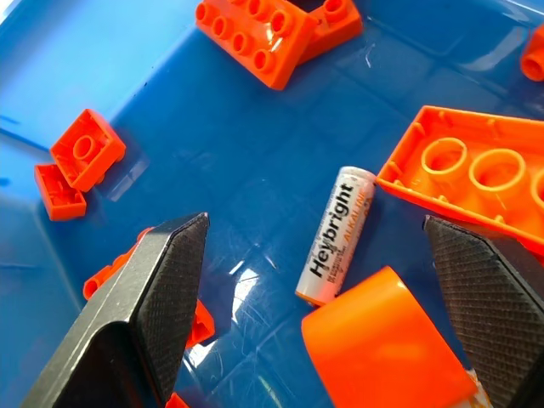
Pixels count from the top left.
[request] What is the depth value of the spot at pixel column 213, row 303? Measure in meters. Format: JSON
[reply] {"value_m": 0.145}
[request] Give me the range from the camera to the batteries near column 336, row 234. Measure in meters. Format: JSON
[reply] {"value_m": 0.122}
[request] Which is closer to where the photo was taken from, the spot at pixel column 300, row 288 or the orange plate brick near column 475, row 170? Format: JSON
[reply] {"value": "orange plate brick near column 475, row 170"}
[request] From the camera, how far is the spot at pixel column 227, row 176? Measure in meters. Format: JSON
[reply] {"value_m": 0.160}
